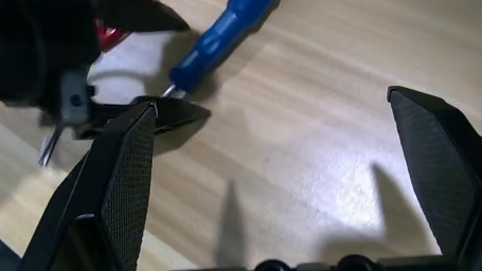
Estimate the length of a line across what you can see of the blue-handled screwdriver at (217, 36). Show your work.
Physical span ~ 1.7 cm
Opposite edges: (210, 29), (230, 49)
Apparent span = sqrt((230 - 210)**2 + (49 - 29)**2) = 28 px
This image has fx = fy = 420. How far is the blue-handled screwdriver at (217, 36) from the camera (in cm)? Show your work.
Depth = focal length * physical span / apparent span = 420 * 1.7 / 28 = 25.5 cm
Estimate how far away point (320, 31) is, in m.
0.255
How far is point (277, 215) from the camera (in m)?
0.226
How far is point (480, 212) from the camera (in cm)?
8.0
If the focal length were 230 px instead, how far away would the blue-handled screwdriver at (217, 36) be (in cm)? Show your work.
Depth = focal length * physical span / apparent span = 230 * 1.7 / 28 = 14.0 cm
